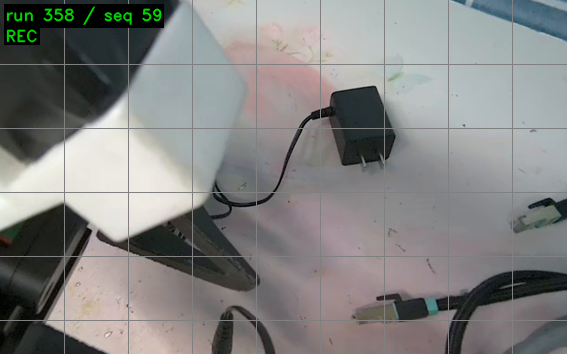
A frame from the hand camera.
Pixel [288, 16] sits 0.420m from the camera.
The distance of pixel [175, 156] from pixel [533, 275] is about 0.233m.
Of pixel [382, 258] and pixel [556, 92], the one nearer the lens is pixel [382, 258].
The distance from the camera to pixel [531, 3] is 0.421m.
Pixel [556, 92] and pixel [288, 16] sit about 0.238m from each other.
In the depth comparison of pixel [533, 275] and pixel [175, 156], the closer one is pixel [175, 156].
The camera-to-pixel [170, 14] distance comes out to 0.064m.
